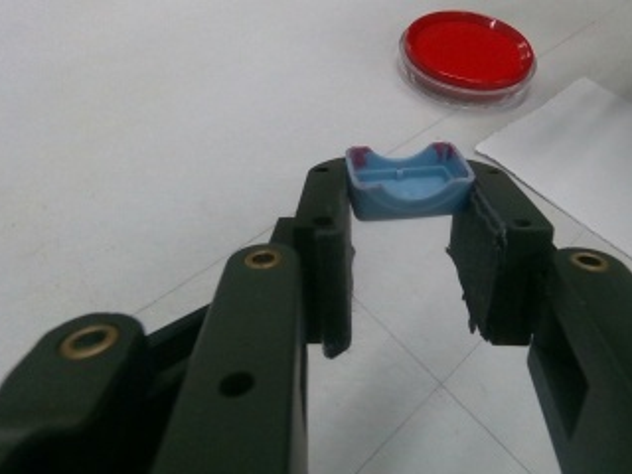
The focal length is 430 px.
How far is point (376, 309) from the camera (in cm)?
16.4
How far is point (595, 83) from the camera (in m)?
0.26
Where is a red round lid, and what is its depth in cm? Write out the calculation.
Location: (467, 50)
Endpoints: (404, 37), (531, 63)
Size in pixels = √((531 − 404)² + (63 − 37)²) = 130 px
Real size ≈ 7.5 cm
Distance = focal length × real size ÷ size in pixels = 430 × 7.5 ÷ 130 = 24.8 cm
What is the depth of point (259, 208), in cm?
18.8
